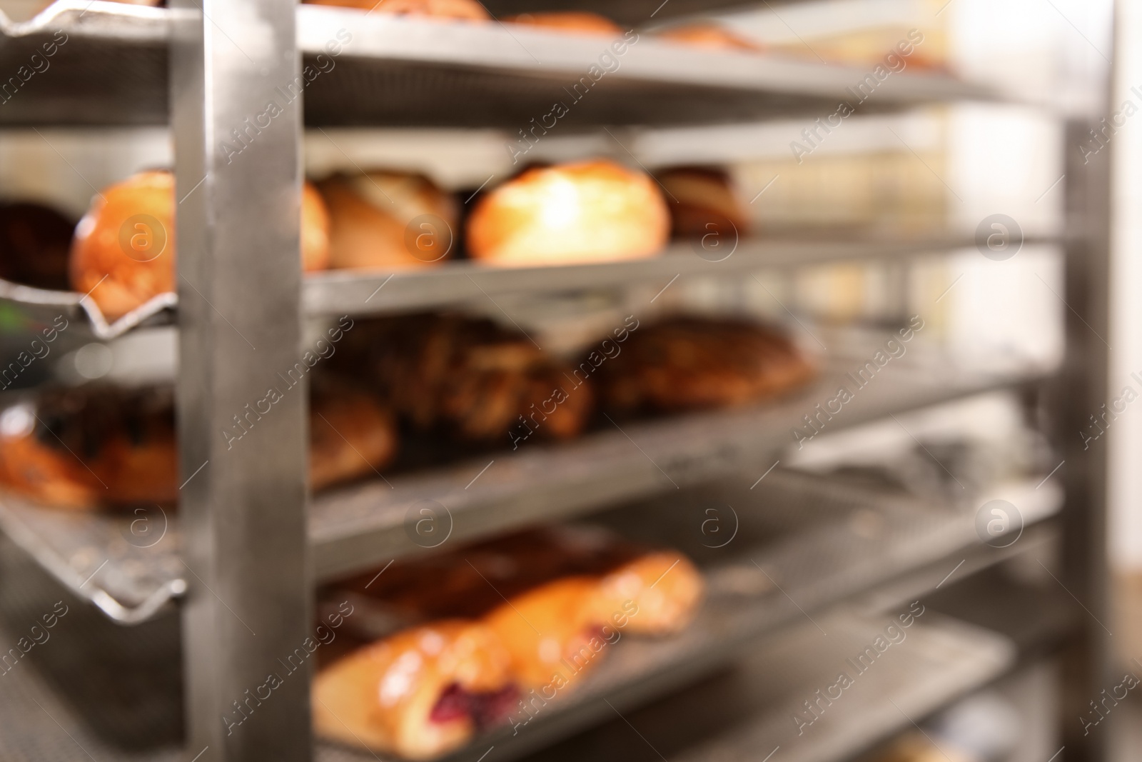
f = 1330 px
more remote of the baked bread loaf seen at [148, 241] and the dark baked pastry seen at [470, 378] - the dark baked pastry
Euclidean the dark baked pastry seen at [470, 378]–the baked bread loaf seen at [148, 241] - 0.27 m
